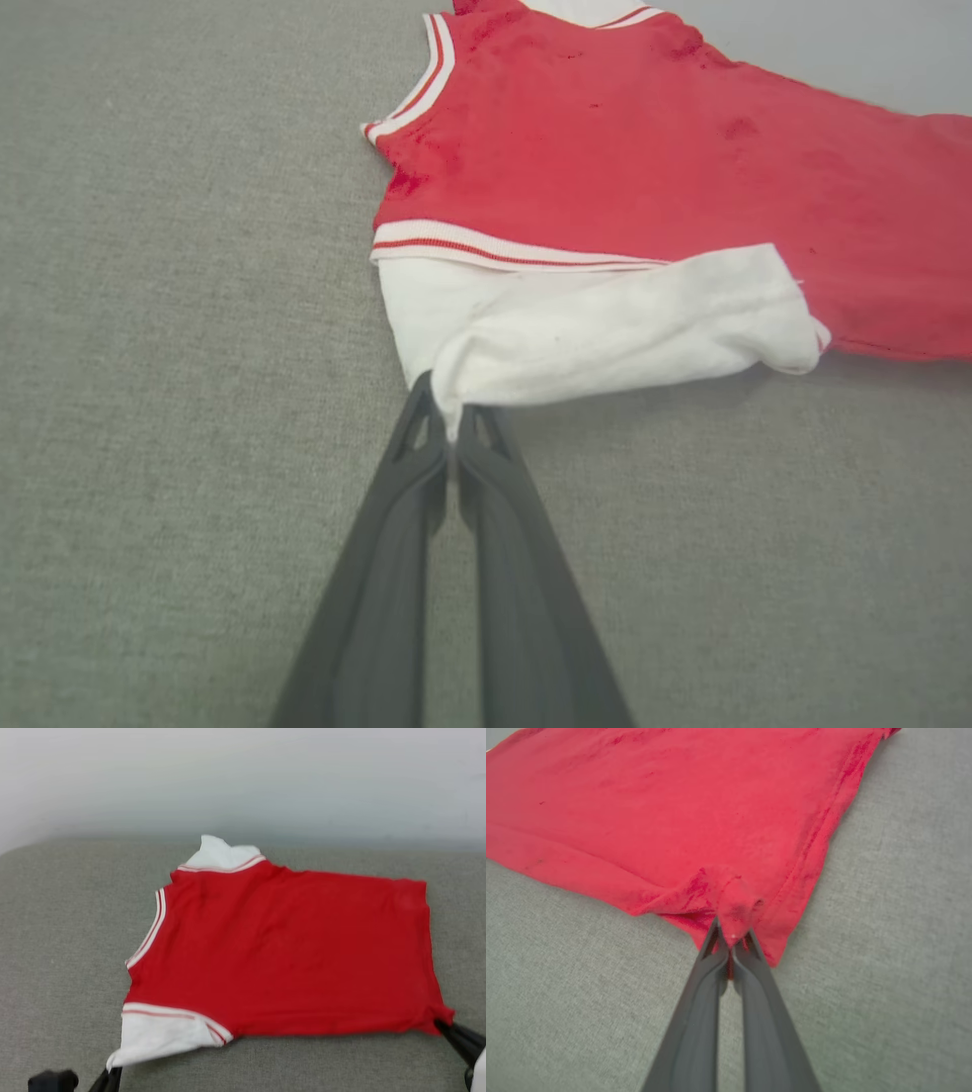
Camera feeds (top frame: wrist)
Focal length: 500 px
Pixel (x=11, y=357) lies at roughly 150 mm from the camera.
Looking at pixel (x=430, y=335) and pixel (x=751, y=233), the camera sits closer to pixel (x=430, y=335).
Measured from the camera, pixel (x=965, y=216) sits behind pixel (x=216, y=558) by 149 mm.
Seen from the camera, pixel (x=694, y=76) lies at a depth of 325 mm.
